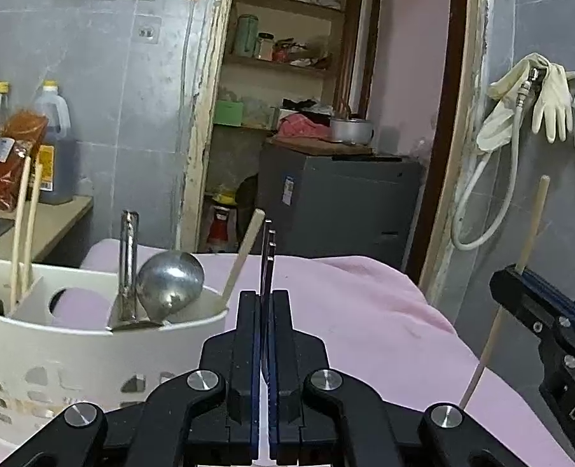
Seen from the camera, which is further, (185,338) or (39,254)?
(39,254)

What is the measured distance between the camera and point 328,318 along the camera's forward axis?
47.8cm

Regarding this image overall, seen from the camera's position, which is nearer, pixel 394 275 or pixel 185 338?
pixel 185 338

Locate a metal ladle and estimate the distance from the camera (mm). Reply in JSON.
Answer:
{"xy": [170, 279], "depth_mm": 235}

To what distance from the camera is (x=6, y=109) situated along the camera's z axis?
0.675 metres

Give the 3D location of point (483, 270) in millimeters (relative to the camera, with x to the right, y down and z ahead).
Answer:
(588, 119, 1064)

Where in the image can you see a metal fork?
[269, 247]

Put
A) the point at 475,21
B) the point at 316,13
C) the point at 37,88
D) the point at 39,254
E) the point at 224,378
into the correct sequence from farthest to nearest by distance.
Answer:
1. the point at 316,13
2. the point at 475,21
3. the point at 37,88
4. the point at 39,254
5. the point at 224,378

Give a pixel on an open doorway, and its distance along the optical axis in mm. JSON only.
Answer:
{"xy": [339, 104], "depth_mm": 2099}

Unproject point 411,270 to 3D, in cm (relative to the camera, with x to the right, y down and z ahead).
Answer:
(39.7, 12.0, 120.2)

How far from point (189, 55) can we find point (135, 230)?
66.9 centimetres

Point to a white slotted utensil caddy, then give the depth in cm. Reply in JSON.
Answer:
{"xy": [34, 359], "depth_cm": 16.1}

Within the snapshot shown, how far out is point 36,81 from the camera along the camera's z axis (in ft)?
2.250

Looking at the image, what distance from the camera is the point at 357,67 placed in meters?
2.032

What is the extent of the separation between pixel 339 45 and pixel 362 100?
1.225ft

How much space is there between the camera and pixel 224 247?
189.5 centimetres

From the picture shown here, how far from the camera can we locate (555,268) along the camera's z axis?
796 mm

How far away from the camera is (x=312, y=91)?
2188 mm

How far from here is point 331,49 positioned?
2114 mm

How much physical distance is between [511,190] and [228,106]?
4.854ft

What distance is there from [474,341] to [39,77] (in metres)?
1.360

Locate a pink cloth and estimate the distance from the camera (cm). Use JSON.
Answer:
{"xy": [371, 301], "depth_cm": 52.5}
